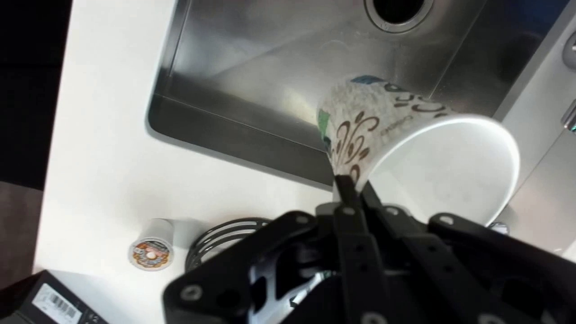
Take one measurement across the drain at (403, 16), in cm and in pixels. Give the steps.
Real span ≈ 9.3 cm
Edges: (368, 16), (425, 16)
Apparent span = 425 − 368 = 57 px
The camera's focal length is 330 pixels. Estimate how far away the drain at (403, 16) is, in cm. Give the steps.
Distance = focal length × real span / apparent span = 330 × 9.3 / 57 = 53.8 cm
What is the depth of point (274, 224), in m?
0.117
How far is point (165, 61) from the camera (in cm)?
48.9
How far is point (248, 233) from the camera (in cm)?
41.5
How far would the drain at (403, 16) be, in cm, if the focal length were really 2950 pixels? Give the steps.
Distance = focal length × real span / apparent span = 2950 × 9.3 / 57 = 481.3 cm
